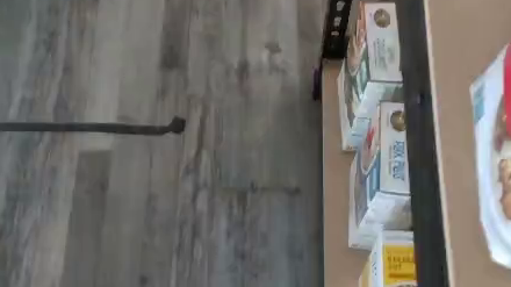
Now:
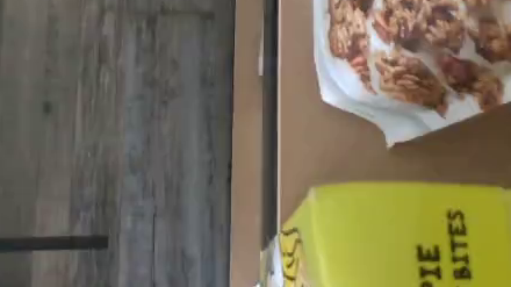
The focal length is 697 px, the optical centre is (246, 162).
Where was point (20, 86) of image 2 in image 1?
[119, 260]
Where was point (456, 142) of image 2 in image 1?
out of view
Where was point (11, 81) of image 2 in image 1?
[110, 256]
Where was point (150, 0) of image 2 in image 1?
[240, 179]
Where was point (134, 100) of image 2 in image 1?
[225, 273]
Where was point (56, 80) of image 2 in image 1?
[152, 254]
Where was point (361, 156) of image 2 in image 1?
out of view
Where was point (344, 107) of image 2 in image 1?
out of view
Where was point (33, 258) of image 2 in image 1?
out of view
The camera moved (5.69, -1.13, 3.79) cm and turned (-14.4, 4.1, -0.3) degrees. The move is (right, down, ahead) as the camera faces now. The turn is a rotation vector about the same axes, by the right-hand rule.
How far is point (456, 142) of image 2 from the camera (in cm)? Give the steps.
Match in image 1: out of view, so can't triangulate
Depth by eye ~ 29.0 cm
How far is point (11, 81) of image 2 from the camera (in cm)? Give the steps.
Match in image 1: (110, 256)
Lens distortion: small
With the camera's turn undone = (110, 256) rotated by (14.4, -4.1, 0.3) degrees = (57, 79)
Parallax in x = 57 - 11 = 46 px
Pixels from centre = 57 - 246 = -189 px
Depth = (focal length * move right - pixels from centre * move ahead) / parallax = (697 * 5.69 - (-189) * 3.79) / 46 = (3965.93 - (-716.31)) / 46 = 4682.24 / 46 = 101.8 cm
